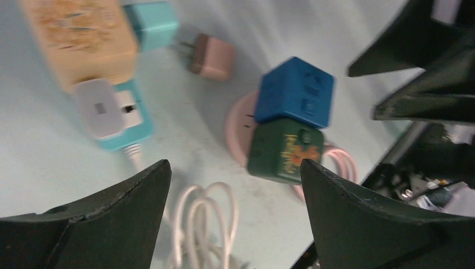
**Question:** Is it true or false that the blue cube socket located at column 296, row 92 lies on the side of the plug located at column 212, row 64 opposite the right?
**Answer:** false

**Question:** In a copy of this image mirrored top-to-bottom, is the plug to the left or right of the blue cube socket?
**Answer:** left

